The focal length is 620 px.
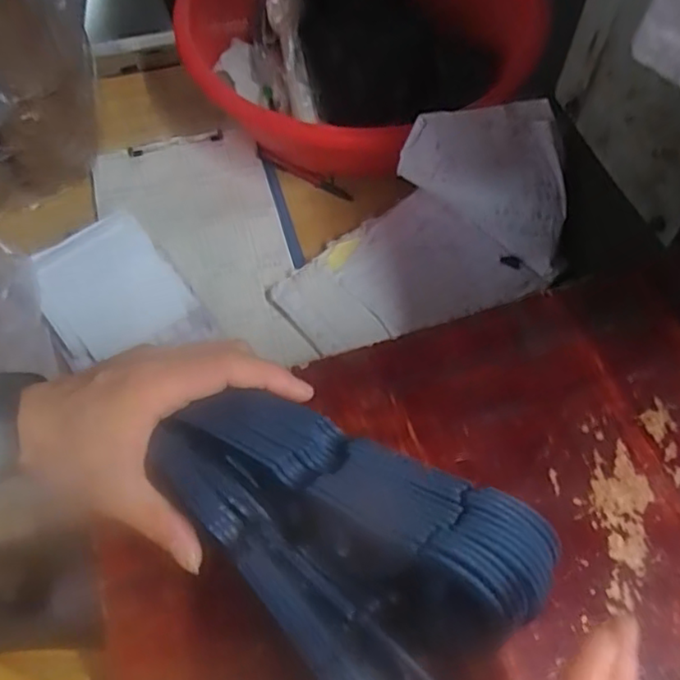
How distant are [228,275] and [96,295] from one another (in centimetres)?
14.2

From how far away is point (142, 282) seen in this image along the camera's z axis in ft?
2.151

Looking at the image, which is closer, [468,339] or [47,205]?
[468,339]

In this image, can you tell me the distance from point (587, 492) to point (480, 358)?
0.332ft

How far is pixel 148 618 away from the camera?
1.057 feet

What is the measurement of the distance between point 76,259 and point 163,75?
1.183 ft

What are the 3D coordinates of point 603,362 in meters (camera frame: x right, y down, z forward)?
(0.167, 0.015, 0.390)

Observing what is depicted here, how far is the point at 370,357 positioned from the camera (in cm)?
39.2

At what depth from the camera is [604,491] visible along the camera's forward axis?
1.139 feet

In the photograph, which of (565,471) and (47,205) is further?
(47,205)

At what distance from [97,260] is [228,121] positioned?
30.5 centimetres

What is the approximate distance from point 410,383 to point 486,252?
35.3 centimetres

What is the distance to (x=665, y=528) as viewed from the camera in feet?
1.103

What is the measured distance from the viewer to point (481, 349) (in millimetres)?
393

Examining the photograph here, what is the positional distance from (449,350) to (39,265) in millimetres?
422

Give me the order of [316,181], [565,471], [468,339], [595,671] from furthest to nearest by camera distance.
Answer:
[316,181], [468,339], [565,471], [595,671]

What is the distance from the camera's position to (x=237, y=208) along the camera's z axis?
0.741m

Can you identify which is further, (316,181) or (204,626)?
(316,181)

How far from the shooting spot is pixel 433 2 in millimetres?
854

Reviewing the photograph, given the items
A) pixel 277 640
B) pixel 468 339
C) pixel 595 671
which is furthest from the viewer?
pixel 468 339

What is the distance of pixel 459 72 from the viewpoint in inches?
28.12

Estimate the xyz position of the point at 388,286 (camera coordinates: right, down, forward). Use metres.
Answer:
(0.054, -0.059, 0.692)

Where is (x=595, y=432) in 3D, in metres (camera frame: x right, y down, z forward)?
(0.153, 0.056, 0.366)
